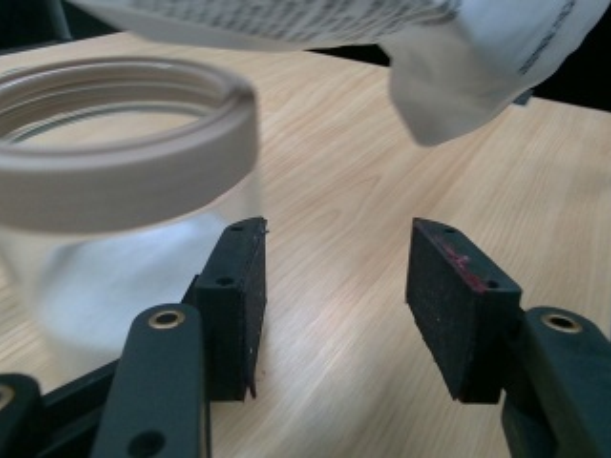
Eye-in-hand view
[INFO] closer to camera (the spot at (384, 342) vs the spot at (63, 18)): The spot at (384, 342)
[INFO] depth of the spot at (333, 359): 16 cm
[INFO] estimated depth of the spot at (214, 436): 13 cm
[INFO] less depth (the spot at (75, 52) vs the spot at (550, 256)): The spot at (550, 256)
